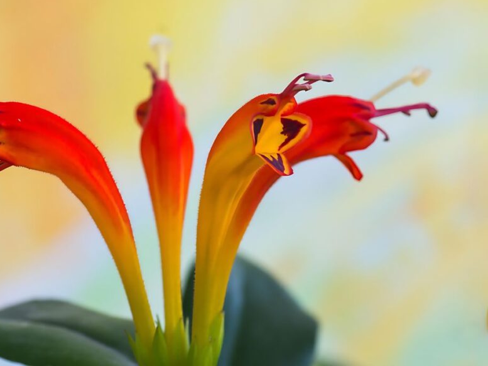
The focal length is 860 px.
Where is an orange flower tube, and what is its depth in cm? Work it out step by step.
Position in the image: (167, 184)
Endpoints: (157, 35), (177, 351)
Span in the image = √((177 − 157)² + (351 − 35)²) = 317 px
Physical span ≈ 7.7 cm
Distance = focal length × physical span ÷ span in the image = 860 × 7.7 ÷ 317 = 20.9 cm
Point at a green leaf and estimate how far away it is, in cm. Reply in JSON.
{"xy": [25, 335], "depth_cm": 22.2}
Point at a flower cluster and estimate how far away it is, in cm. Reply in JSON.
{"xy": [167, 176], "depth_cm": 20.8}
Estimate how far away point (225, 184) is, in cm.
20.5
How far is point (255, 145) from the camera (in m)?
0.192
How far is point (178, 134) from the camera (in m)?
0.206
